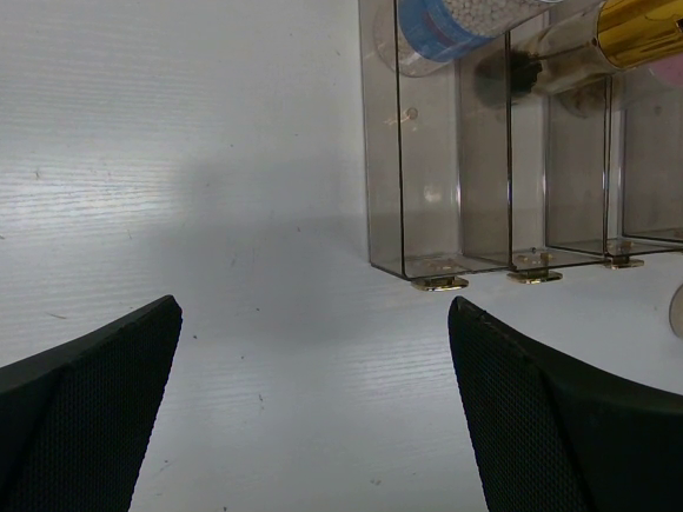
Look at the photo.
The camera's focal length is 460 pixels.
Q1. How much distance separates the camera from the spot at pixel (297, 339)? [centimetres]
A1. It's about 33.6cm away.

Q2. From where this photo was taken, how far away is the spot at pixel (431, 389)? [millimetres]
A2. Depth: 375mm.

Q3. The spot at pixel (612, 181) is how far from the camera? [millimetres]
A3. Roughly 406mm from the viewpoint.

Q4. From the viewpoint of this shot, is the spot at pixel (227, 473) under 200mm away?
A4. no

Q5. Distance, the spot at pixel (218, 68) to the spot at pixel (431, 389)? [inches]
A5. Roughly 11.3in.

